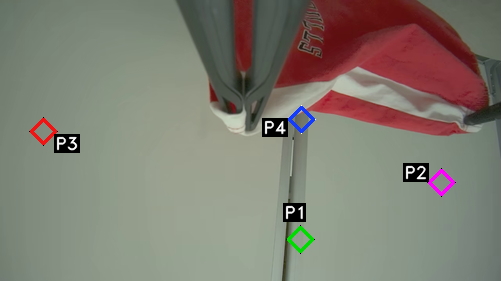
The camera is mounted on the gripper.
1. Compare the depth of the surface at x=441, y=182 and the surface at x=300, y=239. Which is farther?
the surface at x=441, y=182
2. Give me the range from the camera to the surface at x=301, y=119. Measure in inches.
23 in
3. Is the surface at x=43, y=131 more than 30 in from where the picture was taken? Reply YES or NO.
NO
